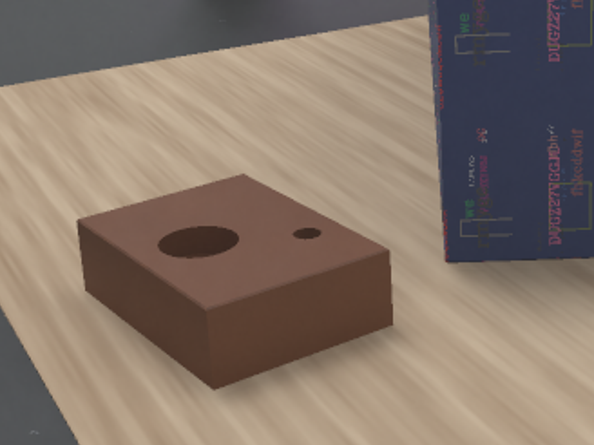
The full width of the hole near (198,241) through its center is 0.021 meters.
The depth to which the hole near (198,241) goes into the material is 0.008 meters.
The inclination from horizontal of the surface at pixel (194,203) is 0°.
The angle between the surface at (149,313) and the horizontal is 90°.
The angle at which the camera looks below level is 22°.
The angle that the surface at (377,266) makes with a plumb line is 0°.
